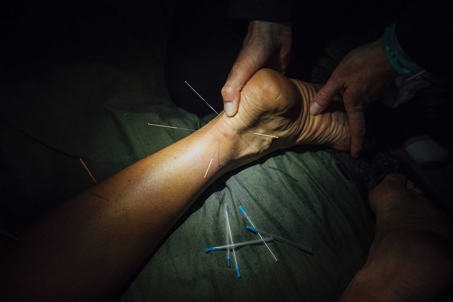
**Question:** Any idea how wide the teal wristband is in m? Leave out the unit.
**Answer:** 0.02

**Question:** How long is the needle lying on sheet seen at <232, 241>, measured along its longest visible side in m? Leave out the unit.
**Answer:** 0.08

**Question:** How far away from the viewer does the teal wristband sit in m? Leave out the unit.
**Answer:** 0.35

